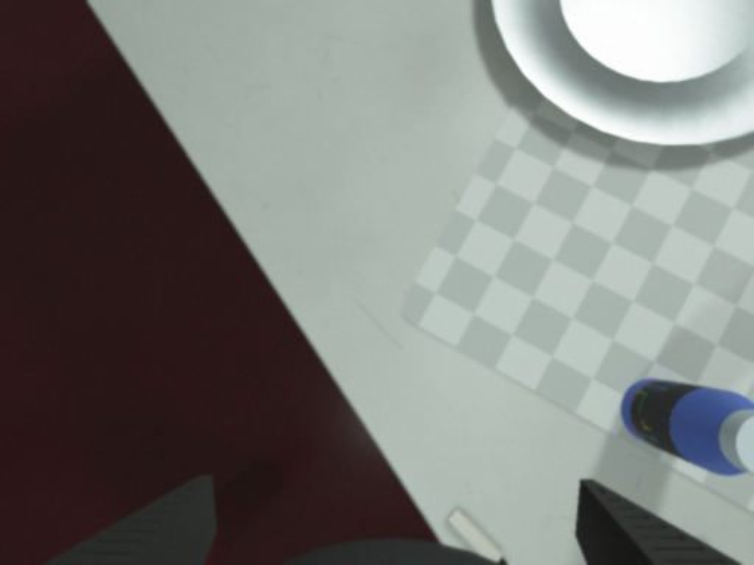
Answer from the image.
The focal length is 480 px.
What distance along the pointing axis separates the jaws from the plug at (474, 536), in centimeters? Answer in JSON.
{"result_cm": 16.8}

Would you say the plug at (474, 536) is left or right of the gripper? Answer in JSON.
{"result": "right"}

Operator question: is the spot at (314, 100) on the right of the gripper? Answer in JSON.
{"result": false}

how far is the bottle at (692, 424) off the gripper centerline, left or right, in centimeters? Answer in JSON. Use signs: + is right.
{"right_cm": 15.8}

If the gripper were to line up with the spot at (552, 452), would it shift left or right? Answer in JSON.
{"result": "right"}

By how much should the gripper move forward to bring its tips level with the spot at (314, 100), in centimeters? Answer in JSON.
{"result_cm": 28.3}

